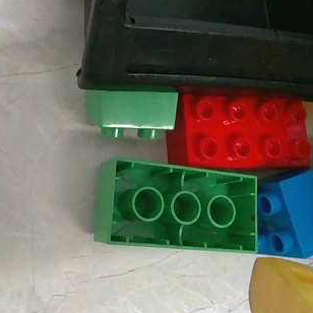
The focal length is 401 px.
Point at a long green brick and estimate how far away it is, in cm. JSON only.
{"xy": [178, 207], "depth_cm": 16.3}
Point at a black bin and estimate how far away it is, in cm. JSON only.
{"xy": [221, 57], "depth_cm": 14.8}
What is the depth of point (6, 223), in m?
0.153
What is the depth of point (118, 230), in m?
0.160
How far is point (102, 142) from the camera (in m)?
0.172
